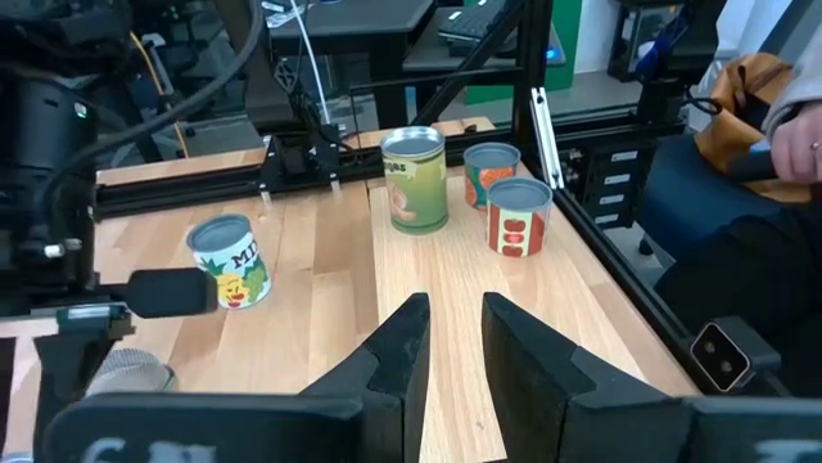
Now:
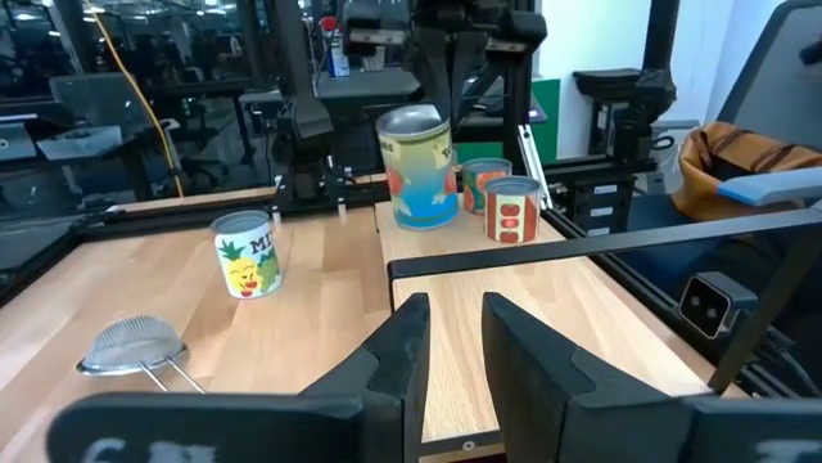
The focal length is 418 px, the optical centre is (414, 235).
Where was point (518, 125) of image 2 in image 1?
[531, 87]
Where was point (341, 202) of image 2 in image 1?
[333, 178]
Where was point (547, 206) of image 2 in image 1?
[558, 185]
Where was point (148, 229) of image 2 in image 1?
[131, 209]
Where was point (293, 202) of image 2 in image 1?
[282, 178]
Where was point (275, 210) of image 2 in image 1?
[263, 188]
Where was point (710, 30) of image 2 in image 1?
out of view
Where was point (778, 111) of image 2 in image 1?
out of view
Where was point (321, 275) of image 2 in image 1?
[312, 277]
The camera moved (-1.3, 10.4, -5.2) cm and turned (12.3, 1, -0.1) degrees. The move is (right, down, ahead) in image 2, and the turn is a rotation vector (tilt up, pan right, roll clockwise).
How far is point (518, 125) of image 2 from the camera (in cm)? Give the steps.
In image 1: (531, 87)
Lens distortion: small
With the camera's turn undone = (531, 87) rotated by (-12.3, -1, 0.1) degrees = (518, 183)
Parallax in y = 183 − 125 = 58 px
Pixels from centre = 183 − 235 = -52 px
Depth = (focal length × move down − pixels from centre × move ahead) ÷ parallax = (418 × 10.4 − (-52) × (-5.2)) ÷ 58 = (4347.2 − 270.4) ÷ 58 = 4076.8 ÷ 58 = 70.3 cm
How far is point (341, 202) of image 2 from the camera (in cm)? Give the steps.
In image 1: (333, 178)
Lens distortion: small
With the camera's turn undone = (333, 178) rotated by (-12.3, -1, 0.1) degrees = (326, 268)
Parallax in y = 268 − 202 = 66 px
Pixels from centre = 268 − 235 = 33 px
Depth = (focal length × move down − pixels from centre × move ahead) ÷ parallax = (418 × 10.4 − 33 × (-5.2)) ÷ 66 = (4347.2 − (-171.6)) ÷ 66 = 4518.8 ÷ 66 = 68.5 cm
